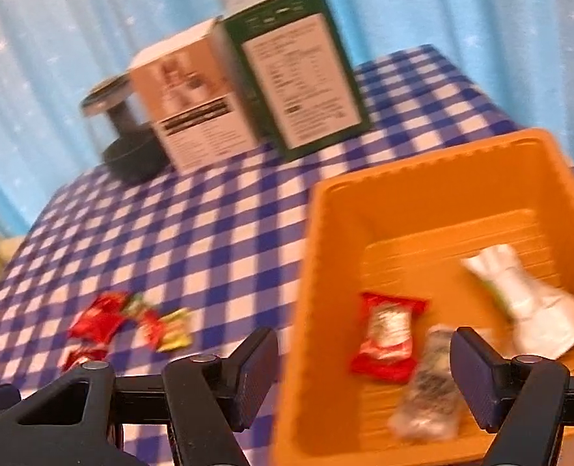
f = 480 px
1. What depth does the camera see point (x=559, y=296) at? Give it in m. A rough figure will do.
0.28
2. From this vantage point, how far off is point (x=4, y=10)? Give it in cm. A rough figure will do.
94
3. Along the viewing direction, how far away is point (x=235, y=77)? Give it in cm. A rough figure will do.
67
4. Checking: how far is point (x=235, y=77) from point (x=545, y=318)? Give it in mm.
534
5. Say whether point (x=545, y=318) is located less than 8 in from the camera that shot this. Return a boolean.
False
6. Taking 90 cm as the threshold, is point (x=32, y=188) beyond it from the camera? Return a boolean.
True
